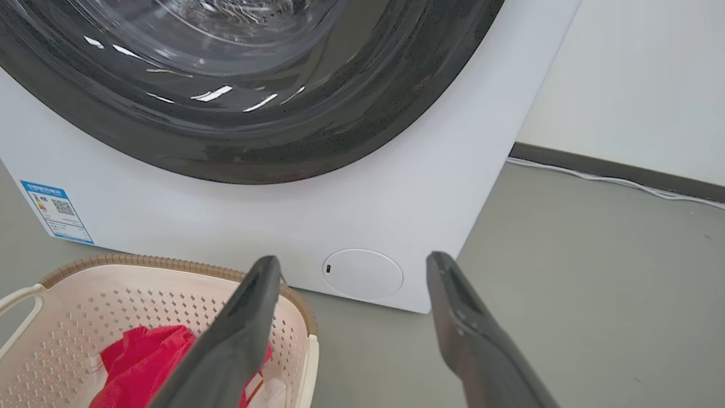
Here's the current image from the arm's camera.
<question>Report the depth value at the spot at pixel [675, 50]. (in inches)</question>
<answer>Maybe 25.7 inches.</answer>
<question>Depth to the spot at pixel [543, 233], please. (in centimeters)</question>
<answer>It's about 70.9 centimeters away.</answer>
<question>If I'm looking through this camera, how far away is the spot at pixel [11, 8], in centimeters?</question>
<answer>Estimated at 28.4 centimeters.</answer>
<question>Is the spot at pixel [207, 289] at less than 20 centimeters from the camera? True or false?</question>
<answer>False.</answer>
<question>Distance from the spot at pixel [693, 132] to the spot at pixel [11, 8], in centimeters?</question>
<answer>109.9 centimeters or so.</answer>
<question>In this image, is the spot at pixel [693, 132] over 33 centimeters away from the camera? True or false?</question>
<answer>True.</answer>
